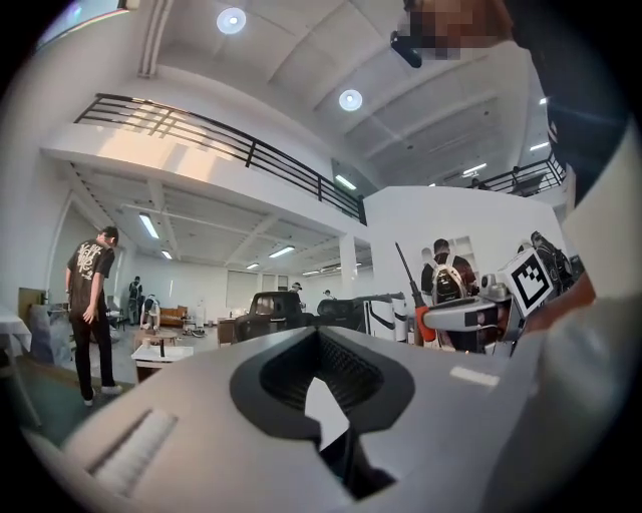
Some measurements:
In this image, the depth of point (322, 172) is roughly 3.56 metres.
In this image, the depth of point (231, 126) is roughly 2.07 metres.
In this image, the depth of point (200, 163) is roughly 1.42 metres.
In this image, the depth of point (351, 212) is roughly 3.88 metres.
In this image, the depth of point (424, 164) is roughly 4.82 metres.
In this image, the depth of point (326, 205) is roughly 2.83 metres.
The vector from point (200, 163) to point (351, 212) has a length of 3.40 metres.
The straight-line distance between point (424, 164) and point (231, 126) is 6.62 metres.
